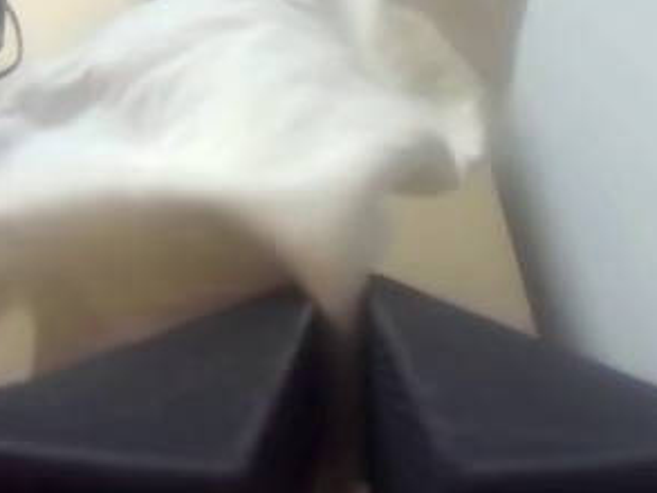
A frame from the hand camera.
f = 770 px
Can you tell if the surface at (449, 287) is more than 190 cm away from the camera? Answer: no
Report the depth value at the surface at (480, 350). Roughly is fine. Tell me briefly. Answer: Maybe 7 cm.
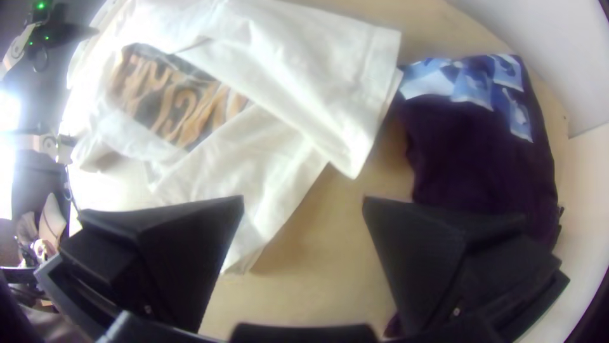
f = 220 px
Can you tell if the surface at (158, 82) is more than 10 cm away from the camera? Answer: yes
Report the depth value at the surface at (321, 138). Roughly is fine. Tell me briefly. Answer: Maybe 20 cm.
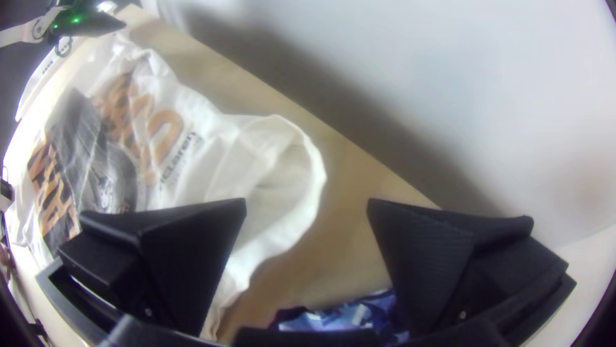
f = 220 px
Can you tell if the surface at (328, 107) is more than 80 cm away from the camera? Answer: no
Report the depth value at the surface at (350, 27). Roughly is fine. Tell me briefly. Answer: Maybe 32 cm.
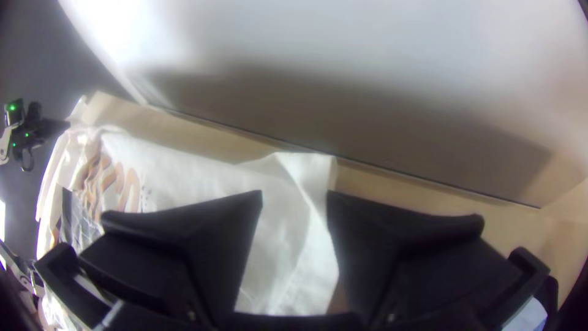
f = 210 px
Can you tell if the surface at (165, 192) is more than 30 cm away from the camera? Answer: no
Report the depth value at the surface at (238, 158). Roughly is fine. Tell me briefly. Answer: Maybe 16 cm.
